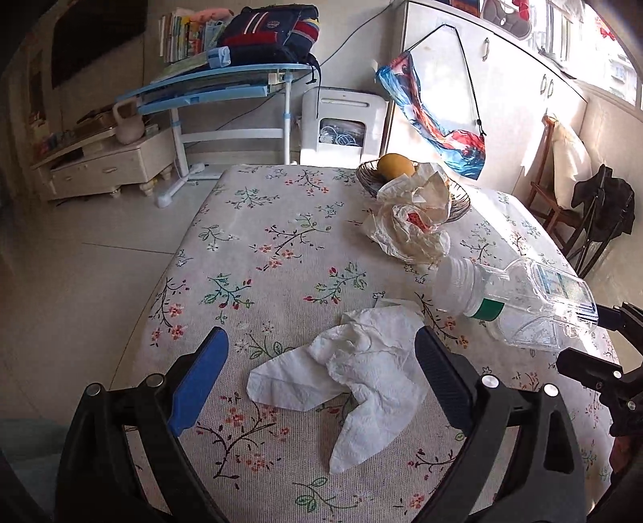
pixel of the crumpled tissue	(354, 374)
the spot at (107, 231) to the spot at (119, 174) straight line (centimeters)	34
